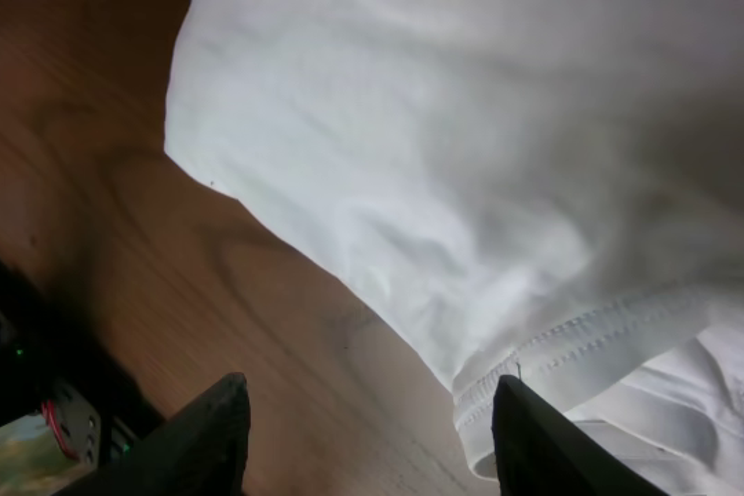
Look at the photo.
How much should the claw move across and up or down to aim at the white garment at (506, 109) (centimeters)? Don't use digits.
right: five centimetres, then up: five centimetres
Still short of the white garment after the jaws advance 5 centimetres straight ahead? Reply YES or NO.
YES
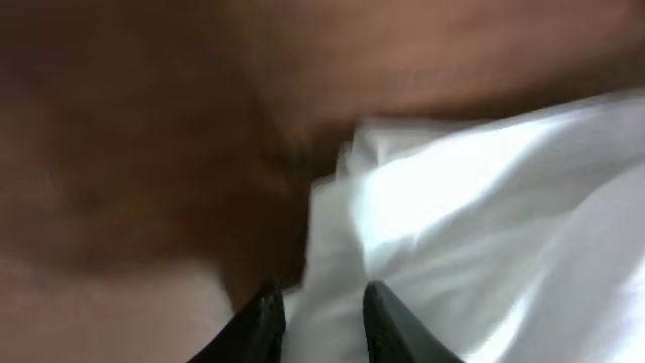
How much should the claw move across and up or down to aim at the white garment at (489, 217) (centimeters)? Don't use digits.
right: six centimetres, then up: one centimetre
